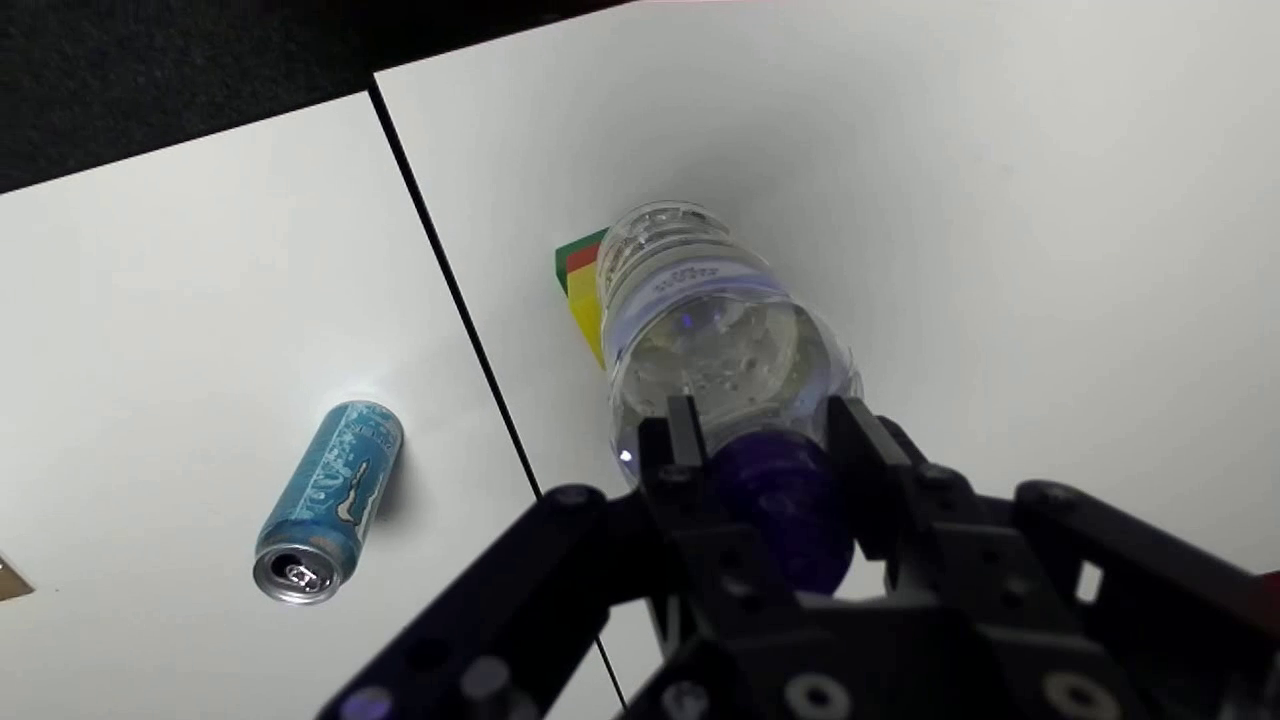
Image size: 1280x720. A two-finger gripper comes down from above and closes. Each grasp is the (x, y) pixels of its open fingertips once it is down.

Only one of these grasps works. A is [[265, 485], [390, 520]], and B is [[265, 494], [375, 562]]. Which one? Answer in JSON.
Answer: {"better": "B", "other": "slips"}

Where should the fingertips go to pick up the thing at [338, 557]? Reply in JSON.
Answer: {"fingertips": [[249, 518], [376, 556]]}

